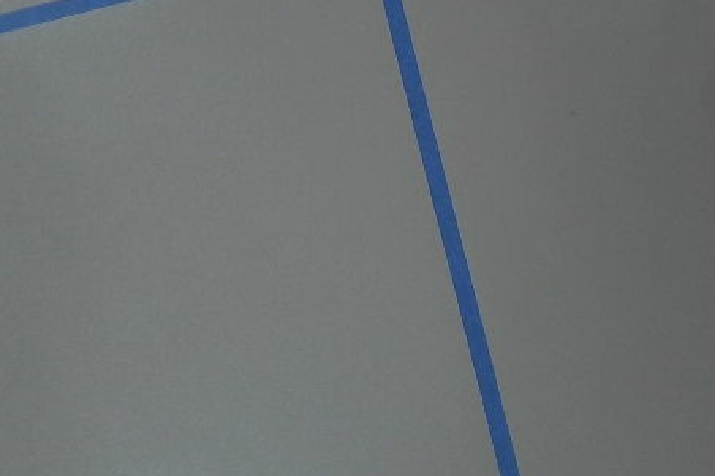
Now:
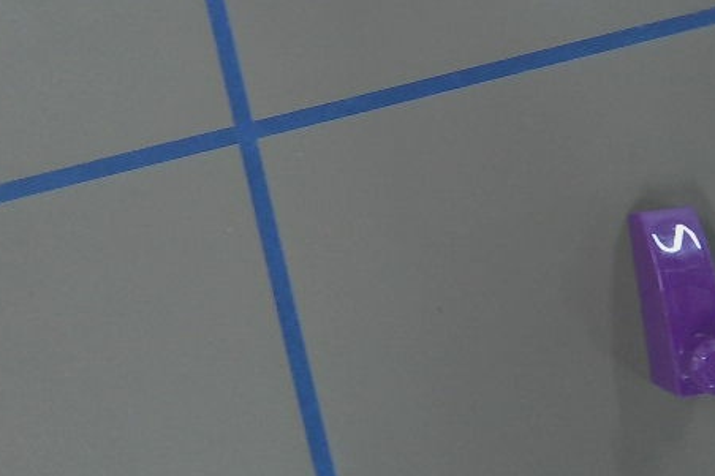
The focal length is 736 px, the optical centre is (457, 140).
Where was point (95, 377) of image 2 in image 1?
[234, 168]
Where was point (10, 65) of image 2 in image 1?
out of view
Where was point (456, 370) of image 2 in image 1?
[587, 174]
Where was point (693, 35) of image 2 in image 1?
out of view
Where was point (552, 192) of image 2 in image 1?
out of view
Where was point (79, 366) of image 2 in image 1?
[219, 157]
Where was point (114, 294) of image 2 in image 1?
[250, 89]
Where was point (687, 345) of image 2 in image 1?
out of view
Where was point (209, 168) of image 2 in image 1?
out of view
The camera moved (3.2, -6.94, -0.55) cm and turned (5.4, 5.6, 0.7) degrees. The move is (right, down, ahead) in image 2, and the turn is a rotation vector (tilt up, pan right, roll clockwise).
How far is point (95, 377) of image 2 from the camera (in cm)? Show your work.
Match in image 1: (234, 168)
Lens distortion: small
Without the rotation = (234, 168) rotated by (-5.4, -5.6, -0.7) degrees = (151, 244)
Shift in y = 244 - 377 = -133 px
Pixels from centre = 244 - 140 = 104 px
Depth = (focal length * move down - pixels from centre * move ahead) / shift = (736 * (-6.94) - 104 * (-0.55)) / (-133) = (-5107.84 - (-57.2)) / (-133) = -5050.64 / (-133) = 38.0 cm
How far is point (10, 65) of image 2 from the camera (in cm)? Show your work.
Match in image 1: out of view, so can't triangulate
Estimated depth: about 39.6 cm
